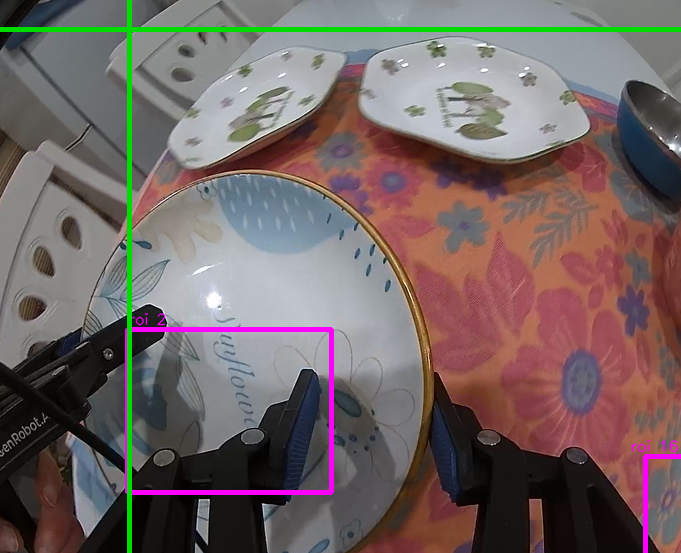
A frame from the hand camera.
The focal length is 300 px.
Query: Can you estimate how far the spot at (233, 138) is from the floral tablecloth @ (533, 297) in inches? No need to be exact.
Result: around 11 in
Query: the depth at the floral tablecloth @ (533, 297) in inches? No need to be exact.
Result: around 6 in
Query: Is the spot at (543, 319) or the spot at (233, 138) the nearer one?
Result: the spot at (543, 319)
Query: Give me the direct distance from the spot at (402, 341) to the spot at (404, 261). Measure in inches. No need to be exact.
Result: around 3 in
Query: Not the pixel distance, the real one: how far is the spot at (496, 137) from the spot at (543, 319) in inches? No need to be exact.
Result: around 6 in
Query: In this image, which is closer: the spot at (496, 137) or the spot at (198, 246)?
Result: the spot at (198, 246)
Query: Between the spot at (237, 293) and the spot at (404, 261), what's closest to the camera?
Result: the spot at (237, 293)
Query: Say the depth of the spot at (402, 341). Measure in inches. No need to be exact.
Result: around 4 in
